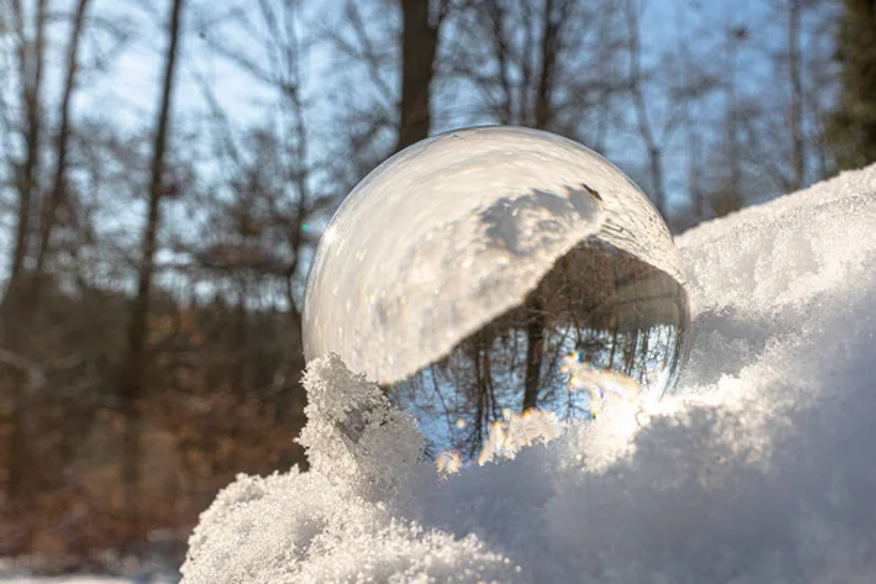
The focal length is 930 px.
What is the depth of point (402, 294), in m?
0.192
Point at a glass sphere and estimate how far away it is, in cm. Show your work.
Location: (500, 285)
Edge pixels: (310, 276), (686, 294)
Size in pixels = √((686 - 310)² + (294 - 276)²) = 376 px
Actual size ≈ 7.9 cm
Distance from the camera = focal length × actual size / size in pixels = 930 × 7.9 / 376 = 19.5 cm
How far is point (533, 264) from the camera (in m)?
0.193
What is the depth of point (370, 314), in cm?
19.6
